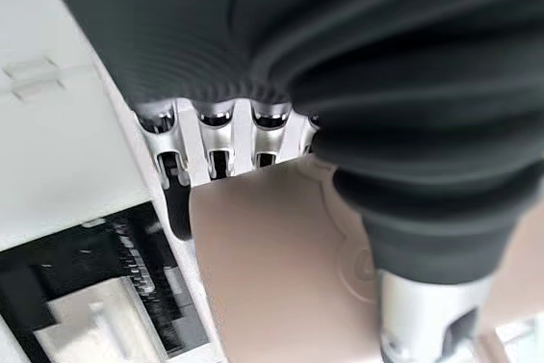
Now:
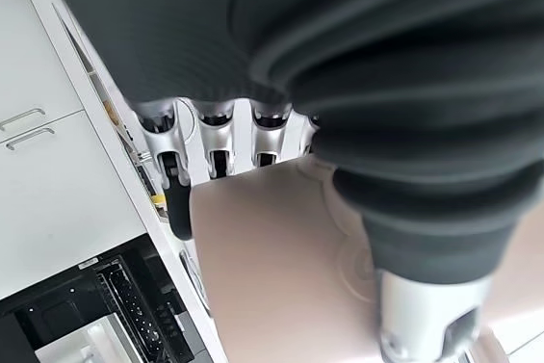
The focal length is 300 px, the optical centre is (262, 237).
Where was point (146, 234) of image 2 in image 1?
[150, 202]
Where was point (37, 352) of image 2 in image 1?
[50, 303]
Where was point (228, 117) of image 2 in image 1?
on the gripper
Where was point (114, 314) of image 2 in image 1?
[122, 277]
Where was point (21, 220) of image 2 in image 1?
[29, 173]
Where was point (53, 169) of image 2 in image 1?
[62, 125]
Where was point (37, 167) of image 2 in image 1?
[46, 121]
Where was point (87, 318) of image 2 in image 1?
[98, 277]
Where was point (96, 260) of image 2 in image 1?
[101, 221]
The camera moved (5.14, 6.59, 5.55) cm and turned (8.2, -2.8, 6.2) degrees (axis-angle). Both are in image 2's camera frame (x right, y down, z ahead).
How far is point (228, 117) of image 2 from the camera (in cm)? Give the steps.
Same point in image 1: it moves with the camera, so can't triangulate
Depth by eye ≈ 12.7 cm
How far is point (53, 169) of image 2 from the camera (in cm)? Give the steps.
Same point in image 1: (62, 125)
Lens distortion: small
Corrected for the turn = (62, 125) rotated by (-8.2, 2.8, -6.2) degrees = (81, 194)
Parallax in x = 81 - 53 = 28 px
Pixels from centre = 81 - 262 = -181 px
Depth = (focal length · move right - pixels from centre · move ahead) / parallax = (300 · 5.14 - (-181) · 5.55) / 28 = (1542 - (-1004.55)) / 28 = 2546.55 / 28 = 90.9 cm
